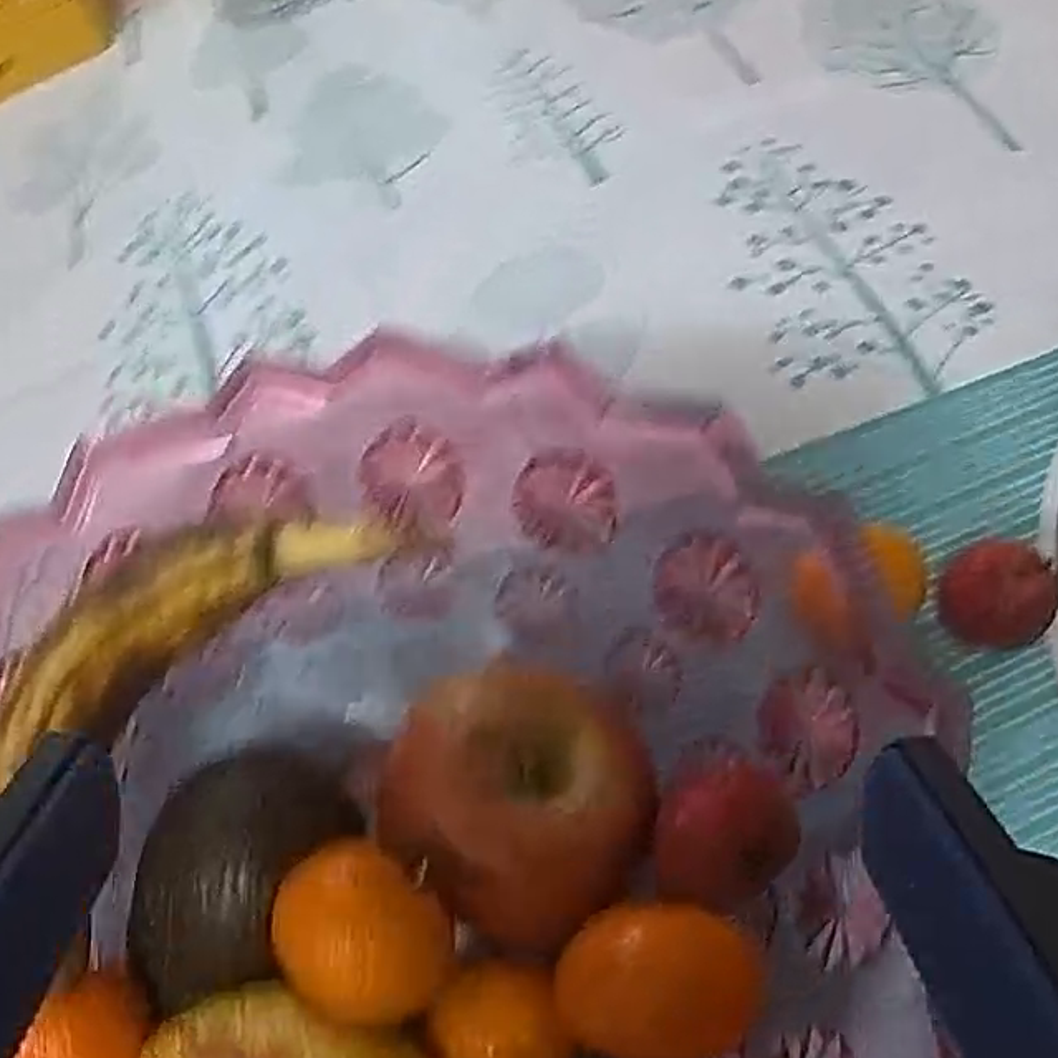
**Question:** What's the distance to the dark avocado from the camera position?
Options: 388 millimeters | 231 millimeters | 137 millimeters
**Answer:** 231 millimeters

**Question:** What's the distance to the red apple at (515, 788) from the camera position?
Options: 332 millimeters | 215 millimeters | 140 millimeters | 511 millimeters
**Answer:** 215 millimeters

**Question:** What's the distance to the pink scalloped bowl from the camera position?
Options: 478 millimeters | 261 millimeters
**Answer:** 261 millimeters

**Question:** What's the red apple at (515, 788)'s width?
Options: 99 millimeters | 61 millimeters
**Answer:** 61 millimeters

